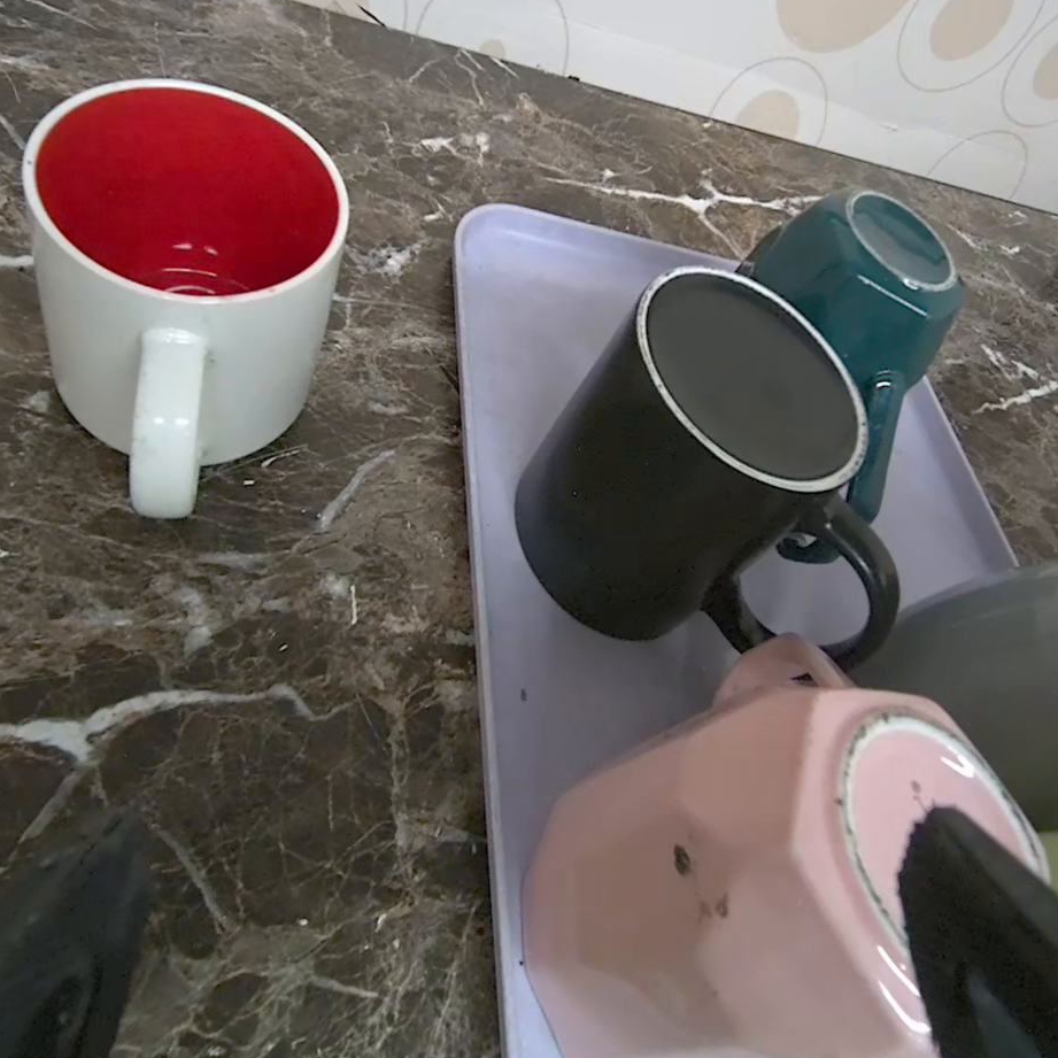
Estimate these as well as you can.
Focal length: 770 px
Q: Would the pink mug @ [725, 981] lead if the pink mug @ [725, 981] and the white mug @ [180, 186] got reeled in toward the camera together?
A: yes
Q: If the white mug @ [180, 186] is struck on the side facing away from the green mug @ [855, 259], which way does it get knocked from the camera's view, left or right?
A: right
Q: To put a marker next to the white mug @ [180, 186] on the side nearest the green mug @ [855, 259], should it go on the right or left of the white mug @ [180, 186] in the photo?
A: right
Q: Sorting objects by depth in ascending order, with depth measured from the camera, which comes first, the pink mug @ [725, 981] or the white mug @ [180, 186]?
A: the pink mug
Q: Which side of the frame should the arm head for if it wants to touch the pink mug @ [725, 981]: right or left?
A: right
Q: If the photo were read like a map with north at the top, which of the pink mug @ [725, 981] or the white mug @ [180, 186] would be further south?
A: the pink mug
